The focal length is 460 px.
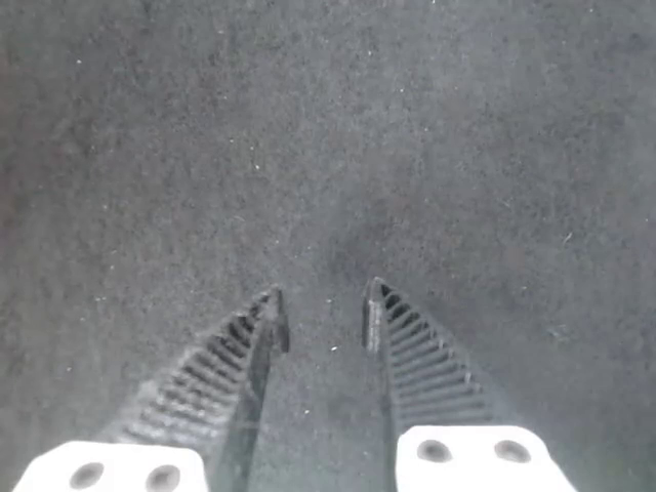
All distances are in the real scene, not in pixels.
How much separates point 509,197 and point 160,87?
11.4cm

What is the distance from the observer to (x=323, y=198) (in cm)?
14.7

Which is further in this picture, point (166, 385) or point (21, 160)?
point (21, 160)

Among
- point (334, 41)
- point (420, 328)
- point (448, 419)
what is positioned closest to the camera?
point (448, 419)

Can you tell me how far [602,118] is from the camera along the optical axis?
0.464 ft

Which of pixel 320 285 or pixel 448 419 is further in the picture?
pixel 320 285

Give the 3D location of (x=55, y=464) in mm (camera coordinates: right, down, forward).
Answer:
(-42, 35, 73)

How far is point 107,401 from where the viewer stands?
0.153 metres

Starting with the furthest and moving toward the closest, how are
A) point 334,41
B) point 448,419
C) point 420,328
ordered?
point 334,41 → point 420,328 → point 448,419

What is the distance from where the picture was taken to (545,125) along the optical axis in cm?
14.2

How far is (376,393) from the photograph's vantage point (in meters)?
0.148

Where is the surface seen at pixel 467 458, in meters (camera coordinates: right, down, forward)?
(0.023, 0.035, 0.074)

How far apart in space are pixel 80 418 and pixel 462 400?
0.128m

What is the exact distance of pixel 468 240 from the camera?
0.145 metres

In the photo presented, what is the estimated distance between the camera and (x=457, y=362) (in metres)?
0.097

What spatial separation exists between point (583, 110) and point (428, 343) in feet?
0.304

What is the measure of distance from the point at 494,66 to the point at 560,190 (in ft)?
0.141

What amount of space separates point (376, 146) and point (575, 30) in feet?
0.225

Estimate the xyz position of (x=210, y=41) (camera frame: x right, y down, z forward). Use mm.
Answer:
(-35, -62, 146)

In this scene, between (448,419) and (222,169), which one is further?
(222,169)

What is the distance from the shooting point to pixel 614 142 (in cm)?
14.2

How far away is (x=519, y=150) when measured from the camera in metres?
0.143

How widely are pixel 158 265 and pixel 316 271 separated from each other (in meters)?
0.051
